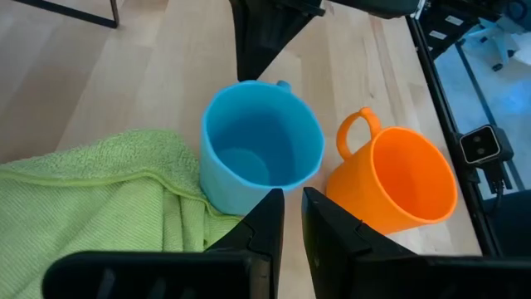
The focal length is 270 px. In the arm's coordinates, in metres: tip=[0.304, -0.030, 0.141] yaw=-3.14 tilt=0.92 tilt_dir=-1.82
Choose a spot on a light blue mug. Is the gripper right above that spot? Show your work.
Light blue mug: at (262, 138)
Going straight down, the gripper lands at: (228, 257)
Gap right in the picture ≈ 0.018 m
Gap up in the picture ≈ 0.100 m
Picture right, in the arm's axes = (cos(yaw), sin(yaw)) = (cos(-3.14), sin(-3.14)) = (-1.000, -0.002)
Picture up, in the arm's axes = (-sin(yaw), cos(yaw)) = (0.002, -1.000)
Move = gap right · picture right + gap up · picture up = 0.018 · (-1.000, -0.002) + 0.100 · (0.002, -1.000) = (-0.018, -0.100) m
Target = tip + move = (0.304, -0.030) + (-0.018, -0.100) = (0.286, -0.130) m
Length of the move = √((-0.018)² + (-0.100)²) = 0.102 m
Lined up (within 0.02 m)? 0.102 ≥ 0.02, so no
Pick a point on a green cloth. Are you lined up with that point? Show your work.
Green cloth: at (108, 195)
Going straight down, the gripper lands at: (228, 257)
Gap right in the picture ≈ -0.101 m
Gap up in the picture ≈ 0.037 m
Picture right, in the arm's axes = (cos(yaw), sin(yaw)) = (cos(-3.14), sin(-3.14)) = (-1.000, -0.002)
Picture up, in the arm's axes = (-sin(yaw), cos(yaw)) = (0.002, -1.000)
Move = gap right · picture right + gap up · picture up = -0.101 · (-1.000, -0.002) + 0.037 · (0.002, -1.000) = (0.101, -0.037) m
Target = tip + move = (0.304, -0.030) + (0.101, -0.037) = (0.405, -0.067) m
Length of the move = √(0.101² + (-0.037)²) = 0.108 m
Lined up (within 0.02 m)? 0.108 ≥ 0.02, so no
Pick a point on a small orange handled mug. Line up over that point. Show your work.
Small orange handled mug: at (392, 183)
Going straight down, the gripper lands at: (228, 257)
Gap right in the picture ≈ 0.160 m
Gap up in the picture ≈ 0.074 m
Picture right, in the arm's axes = (cos(yaw), sin(yaw)) = (cos(-3.14), sin(-3.14)) = (-1.000, -0.002)
Picture up, in the arm's axes = (-sin(yaw), cos(yaw)) = (0.002, -1.000)
Move = gap right · picture right + gap up · picture up = 0.160 · (-1.000, -0.002) + 0.074 · (0.002, -1.000) = (-0.160, -0.074) m
Target = tip + move = (0.304, -0.030) + (-0.160, -0.074) = (0.144, -0.104) m
Length of the move = √((-0.160)² + (-0.074)²) = 0.176 m
Lined up before moving (within 0.02 m)? 0.176 ≥ 0.02, so no
